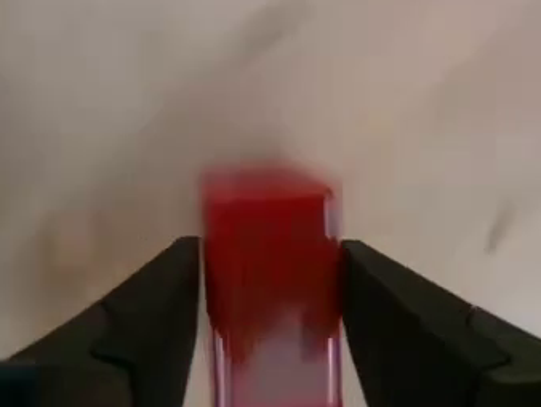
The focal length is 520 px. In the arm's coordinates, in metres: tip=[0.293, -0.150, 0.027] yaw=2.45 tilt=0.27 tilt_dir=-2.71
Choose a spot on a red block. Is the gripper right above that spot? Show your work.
Red block: pixel (269, 284)
Spot straight below the gripper: (267, 260)
Gap right in the picture: about -0.002 m
Gap up in the picture: about -0.001 m
Picture right, in the arm's axes = (cos(yaw), sin(yaw)) = (cos(2.45), sin(2.45)) = (-0.770, 0.638)
Picture up, in the arm's axes = (-sin(yaw), cos(yaw)) = (-0.638, -0.770)
Move = gap right * picture right + gap up * picture up = -0.002 * (-0.770, 0.638) + (-0.001) * (-0.638, -0.770) = (0.002, -0.001) m
New position = tip + move = (0.293, -0.150) + (0.002, -0.001) = (0.295, -0.151) m
Distance to move = sqrt(0.002^2 + (-0.001)^2) = 0.002 m
Lined up (within 0.02 m)? 0.002 < 0.02, so yes
